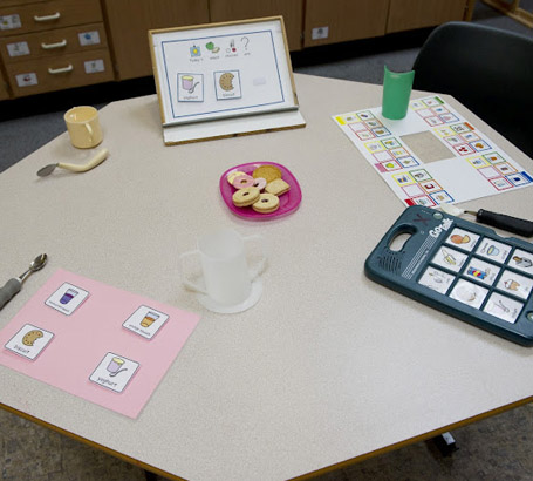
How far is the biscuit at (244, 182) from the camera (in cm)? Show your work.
Edge pixels: (232, 185), (253, 179)
Real size across the line of sight ≈ 4.7 cm
Apparent size = sqrt((253 - 232)^2 + (185 - 179)^2) = 22 px
Focal length ≈ 540 px
Distance = focal length * real size / apparent size = 540 * 4.7 / 22 = 115.4 cm
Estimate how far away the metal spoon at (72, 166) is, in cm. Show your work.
Edge pixels: (37, 175), (108, 155)
Real size across the line of sight ≈ 16.9 cm
Apparent size = sqrt((108 - 37)^2 + (175 - 155)^2) = 74 px
Distance = focal length * real size / apparent size = 540 * 16.9 / 74 = 123.3 cm
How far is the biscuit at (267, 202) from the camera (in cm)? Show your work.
Edge pixels: (251, 205), (279, 205)
Real size across the line of sight ≈ 5.7 cm
Apparent size = 279 - 251 = 28 px
Distance = focal length * real size / apparent size = 540 * 5.7 / 28 = 109.9 cm
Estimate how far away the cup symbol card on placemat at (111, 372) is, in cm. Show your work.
Edge pixels: (97, 365), (131, 380)
Real size across the line of sight ≈ 5.7 cm
Apparent size = sqrt((131 - 97)^2 + (380 - 365)^2) = 37 px
Distance = focal length * real size / apparent size = 540 * 5.7 / 37 = 83.2 cm
